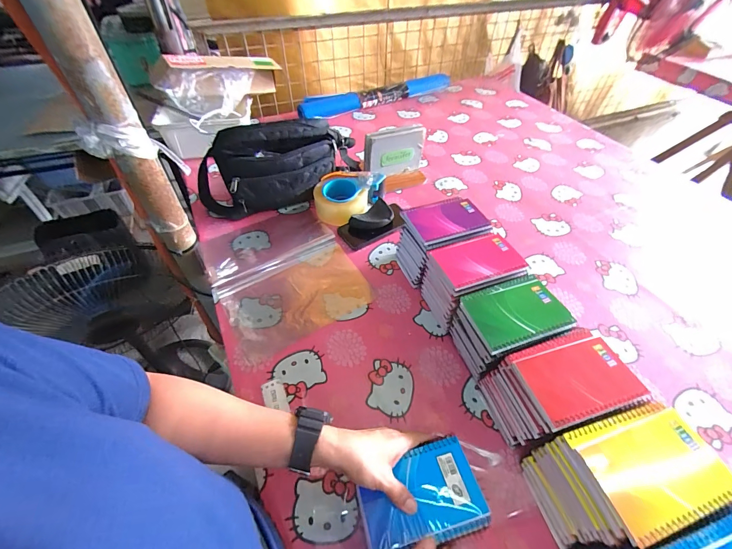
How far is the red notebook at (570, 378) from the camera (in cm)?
39.5
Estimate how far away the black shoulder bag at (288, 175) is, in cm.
73.2
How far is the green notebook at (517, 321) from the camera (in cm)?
45.4
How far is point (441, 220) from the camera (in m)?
0.57
